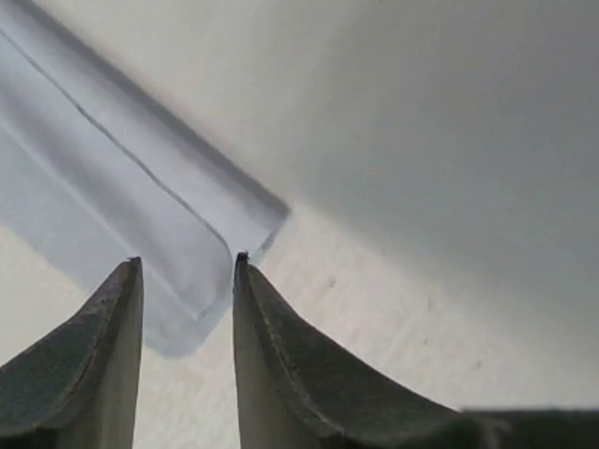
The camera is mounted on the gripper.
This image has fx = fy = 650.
Question: How far is point (18, 32) from point (56, 307)?
(a) 172 mm (b) 94 mm (c) 315 mm
Answer: (b) 94 mm

Question: Checking: how far is point (246, 296) from my camera right now?
(a) 170 mm (b) 119 mm (c) 84 mm
Answer: (b) 119 mm

Question: Is point (150, 235) less than 90 mm away from where the picture was taken?
(a) No (b) Yes
Answer: (a) No

Question: whats closer to the camera point (56, 307) or point (484, 173)
(a) point (56, 307) (b) point (484, 173)
Answer: (b) point (484, 173)

Question: What distance separates point (18, 32) from the camera?
(a) 844 mm (b) 1755 mm (c) 406 mm (d) 195 mm
Answer: (d) 195 mm

Question: Give the depth of point (72, 254) relative to the camera.
(a) 129 mm (b) 209 mm
Answer: (b) 209 mm

Question: Depth of point (478, 99) from the viewer?
(a) 164 mm (b) 100 mm
Answer: (a) 164 mm

Question: How much is the distance from point (484, 173) to point (72, 254)?
(a) 129 mm (b) 79 mm
Answer: (a) 129 mm

